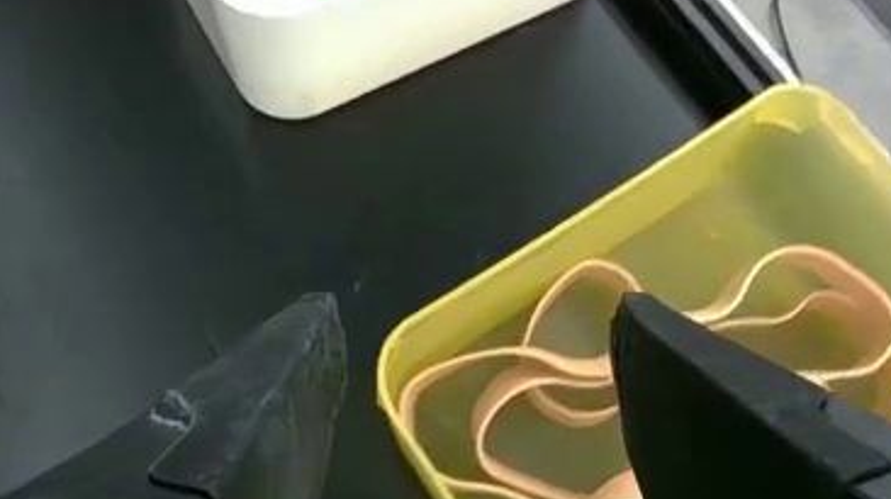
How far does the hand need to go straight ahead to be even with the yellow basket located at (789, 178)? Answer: The along-axis distance from the fingertips to the yellow basket located at (789, 178) works out to 17.8 centimetres.
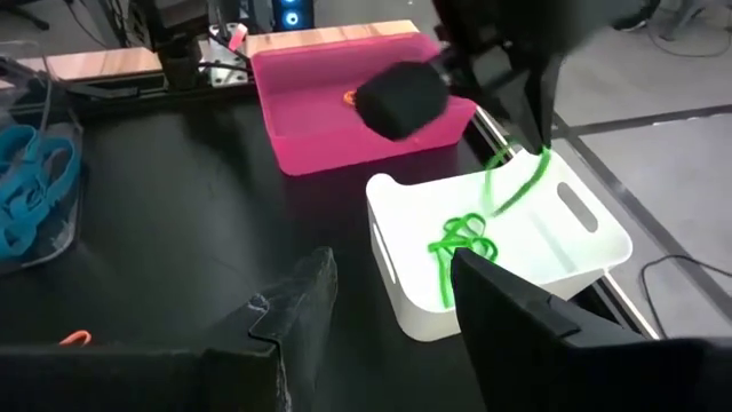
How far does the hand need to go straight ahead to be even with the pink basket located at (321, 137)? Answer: The along-axis distance from the fingertips to the pink basket located at (321, 137) works out to 30.7 centimetres.
